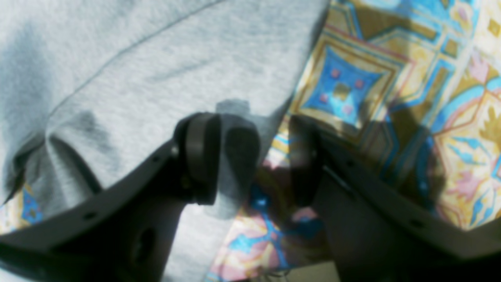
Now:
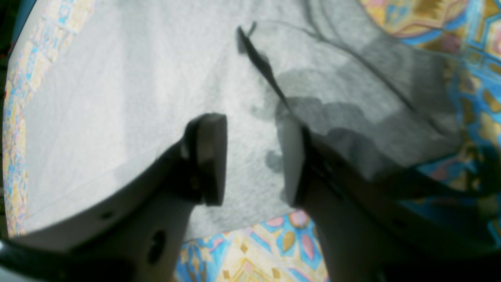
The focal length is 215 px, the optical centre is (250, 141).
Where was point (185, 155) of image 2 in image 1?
on the gripper
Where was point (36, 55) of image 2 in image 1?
out of view
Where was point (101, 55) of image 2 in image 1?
out of view
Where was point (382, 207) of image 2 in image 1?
on the gripper
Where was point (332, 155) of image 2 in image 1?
on the gripper
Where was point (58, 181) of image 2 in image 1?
out of view
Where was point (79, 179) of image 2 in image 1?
out of view
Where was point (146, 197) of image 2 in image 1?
on the gripper
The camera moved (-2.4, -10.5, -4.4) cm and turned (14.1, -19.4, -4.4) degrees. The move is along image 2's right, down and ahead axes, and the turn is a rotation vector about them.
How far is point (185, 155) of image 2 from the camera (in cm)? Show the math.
In image 1: it moves with the camera, so can't triangulate
Depth by eye ~ 8.5 cm
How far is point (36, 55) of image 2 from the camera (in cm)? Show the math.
In image 1: out of view, so can't triangulate
Depth by eye ~ 55.2 cm
